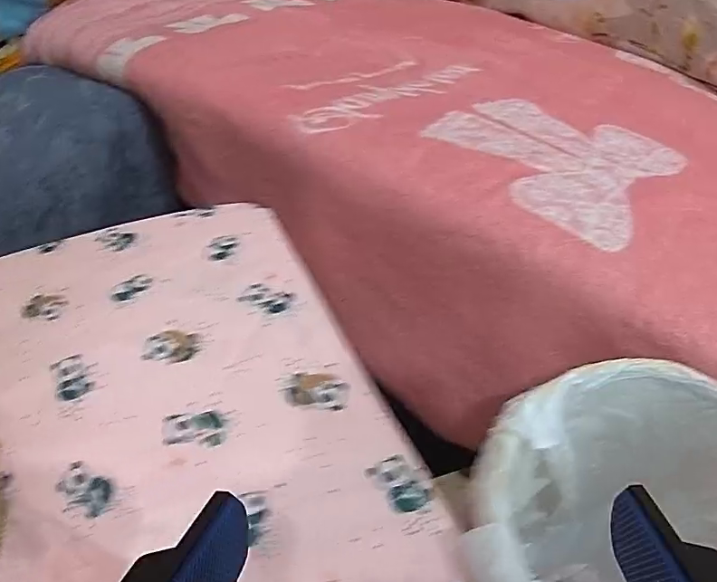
In this image, the depth of the pink blanket at x=555, y=206 is roughly 43 cm.
In this image, the depth of the surface at x=64, y=419 is roughly 30 cm.
In this image, the depth of the surface at x=205, y=213 is roughly 47 cm.
In this image, the depth of the surface at x=567, y=302 is roughly 39 cm.
In this image, the depth of the surface at x=678, y=40 is roughly 78 cm.
In this image, the depth of the surface at x=438, y=536 is roughly 26 cm.
From the pink blanket at x=555, y=206 to the surface at x=64, y=419 it is 39 cm.
The direct distance between the surface at x=678, y=40 and the surface at x=702, y=93 works out to 12 cm.
